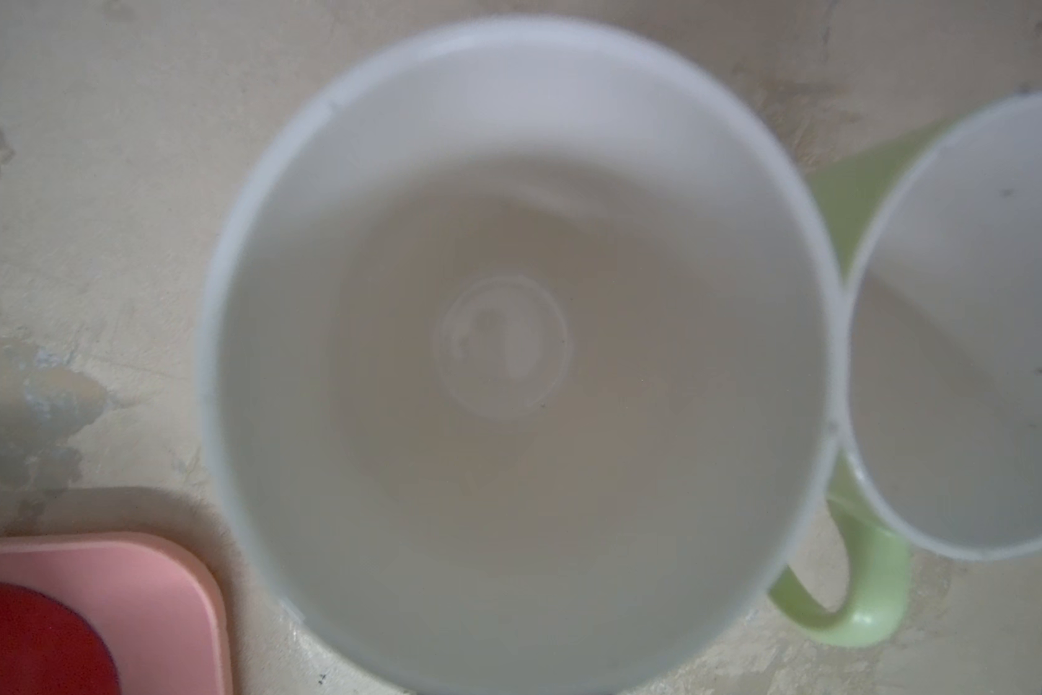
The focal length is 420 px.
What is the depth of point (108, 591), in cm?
16.2
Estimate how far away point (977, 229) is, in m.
0.099
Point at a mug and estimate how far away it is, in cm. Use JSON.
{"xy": [1008, 424], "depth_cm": 9.9}
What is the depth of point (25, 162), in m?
0.143
